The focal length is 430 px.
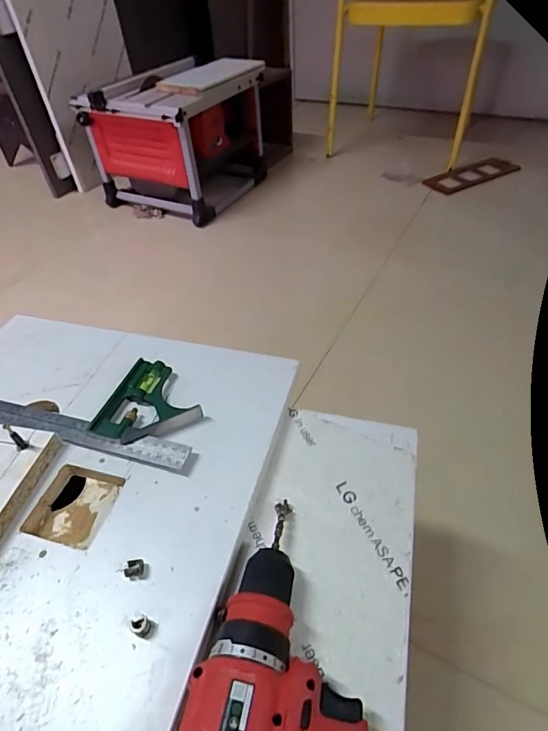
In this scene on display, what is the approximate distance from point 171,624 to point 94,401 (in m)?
0.229

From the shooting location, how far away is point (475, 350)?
1073 millimetres

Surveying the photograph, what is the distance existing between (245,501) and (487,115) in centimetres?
202.6

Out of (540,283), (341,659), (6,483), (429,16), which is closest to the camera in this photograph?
(341,659)

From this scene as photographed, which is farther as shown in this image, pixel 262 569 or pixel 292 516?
pixel 292 516

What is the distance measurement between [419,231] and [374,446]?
94.5 cm

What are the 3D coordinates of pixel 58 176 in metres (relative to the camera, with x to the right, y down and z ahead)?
(-0.661, -0.580, 1.326)

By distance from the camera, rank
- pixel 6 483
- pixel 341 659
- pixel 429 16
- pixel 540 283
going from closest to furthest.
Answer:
pixel 341 659
pixel 6 483
pixel 540 283
pixel 429 16

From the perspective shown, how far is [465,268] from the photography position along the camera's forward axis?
1.096 metres

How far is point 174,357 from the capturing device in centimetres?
48.2

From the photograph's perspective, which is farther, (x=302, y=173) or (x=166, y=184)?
(x=302, y=173)

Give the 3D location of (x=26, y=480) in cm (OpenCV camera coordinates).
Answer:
(-21.3, 9.9, 37.2)

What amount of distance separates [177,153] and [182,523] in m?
0.963

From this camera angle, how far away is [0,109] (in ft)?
4.396

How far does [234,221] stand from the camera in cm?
121.4

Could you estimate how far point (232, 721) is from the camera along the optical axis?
0.764 ft

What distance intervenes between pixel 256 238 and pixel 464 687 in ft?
3.581

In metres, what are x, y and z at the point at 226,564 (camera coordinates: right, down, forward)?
(-0.036, 0.153, 0.332)

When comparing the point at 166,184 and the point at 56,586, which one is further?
the point at 166,184

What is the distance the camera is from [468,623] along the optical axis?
49.6cm

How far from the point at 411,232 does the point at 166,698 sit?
1.165 meters

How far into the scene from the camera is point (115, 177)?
1.223 m

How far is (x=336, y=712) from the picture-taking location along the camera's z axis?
25.4 centimetres
